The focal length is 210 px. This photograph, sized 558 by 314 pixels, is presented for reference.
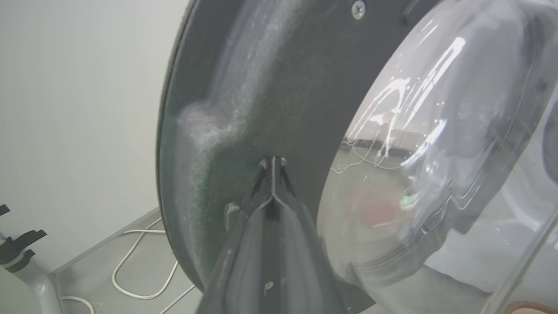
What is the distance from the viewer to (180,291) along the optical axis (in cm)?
59.2
